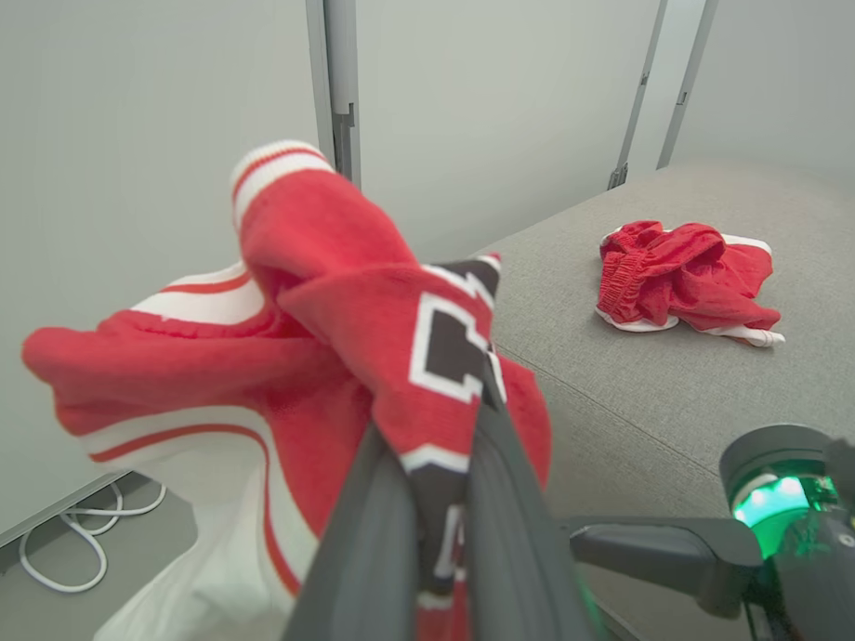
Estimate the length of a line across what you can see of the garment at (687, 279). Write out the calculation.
True size ≈ 16.0 cm
Edges: (602, 269), (760, 288)
Size in pixels = √((760 − 602)² + (288 − 269)²) = 159 px
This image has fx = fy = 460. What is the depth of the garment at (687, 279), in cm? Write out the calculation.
Distance = focal length × true size / size in pixels = 460 × 16.0 / 159 = 46.3 cm
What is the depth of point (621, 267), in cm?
43.7
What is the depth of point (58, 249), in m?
0.48
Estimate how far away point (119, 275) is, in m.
0.53
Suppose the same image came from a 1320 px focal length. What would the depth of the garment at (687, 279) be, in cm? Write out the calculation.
Distance = focal length × true size / size in pixels = 1320 × 16.0 / 159 = 132.8 cm
